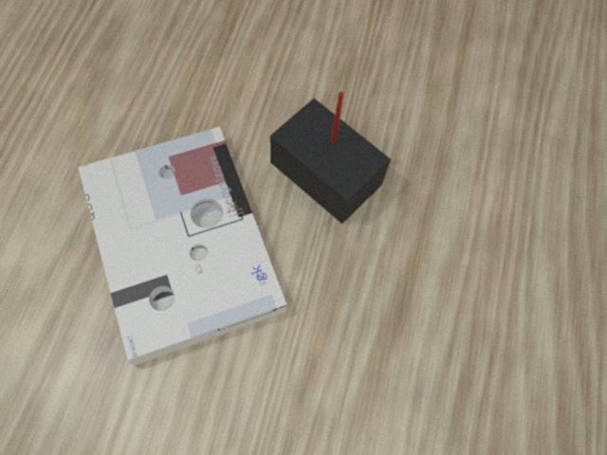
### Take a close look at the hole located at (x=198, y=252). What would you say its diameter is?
about 1.5 cm

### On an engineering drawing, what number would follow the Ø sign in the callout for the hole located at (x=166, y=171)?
about 1.4 cm

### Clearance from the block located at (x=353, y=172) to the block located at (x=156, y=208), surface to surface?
about 3.5 cm

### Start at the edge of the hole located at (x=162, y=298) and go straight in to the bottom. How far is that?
about 1.4 cm

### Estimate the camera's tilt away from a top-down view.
about 24 degrees

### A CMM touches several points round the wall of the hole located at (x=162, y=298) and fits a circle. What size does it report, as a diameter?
about 2.1 cm

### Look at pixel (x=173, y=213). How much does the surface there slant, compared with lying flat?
about 0 degrees

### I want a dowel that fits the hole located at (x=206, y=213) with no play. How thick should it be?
about 2.8 cm

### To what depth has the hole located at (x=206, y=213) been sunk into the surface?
about 1.8 cm

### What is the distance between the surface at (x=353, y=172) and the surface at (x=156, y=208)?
about 17.2 cm

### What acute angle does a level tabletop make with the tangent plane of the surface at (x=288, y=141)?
about 1 degree

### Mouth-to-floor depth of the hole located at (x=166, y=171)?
about 0.9 cm

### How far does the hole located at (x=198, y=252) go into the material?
about 0.9 cm

